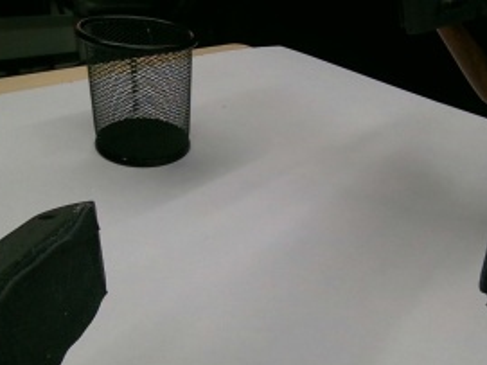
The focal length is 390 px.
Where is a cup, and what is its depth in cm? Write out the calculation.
Pixel: (137, 47)
Opposite edges: (90, 90), (189, 90)
Span in the image = 189 - 90 = 99 px
Real span ≈ 7.5 cm
Depth = focal length * real span / span in the image = 390 * 7.5 / 99 = 29.5 cm
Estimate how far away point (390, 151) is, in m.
0.423
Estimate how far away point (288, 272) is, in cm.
25.7
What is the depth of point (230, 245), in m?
0.270
